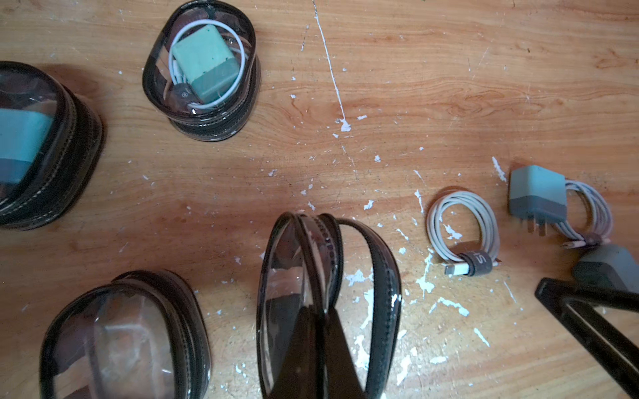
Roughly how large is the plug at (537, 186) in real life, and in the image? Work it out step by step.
Physical size ~ 5.7 cm
Opposite edges: (537, 166), (537, 225)
Apparent size = 225 - 166 = 59 px
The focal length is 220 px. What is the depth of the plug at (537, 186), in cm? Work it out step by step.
Depth = focal length * physical size / apparent size = 220 * 5.7 / 59 = 21.3 cm
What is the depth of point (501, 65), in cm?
27.2
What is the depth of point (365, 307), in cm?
19.0
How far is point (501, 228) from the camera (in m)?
0.227
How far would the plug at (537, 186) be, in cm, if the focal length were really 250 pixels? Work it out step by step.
Depth = focal length * physical size / apparent size = 250 * 5.7 / 59 = 24.2 cm
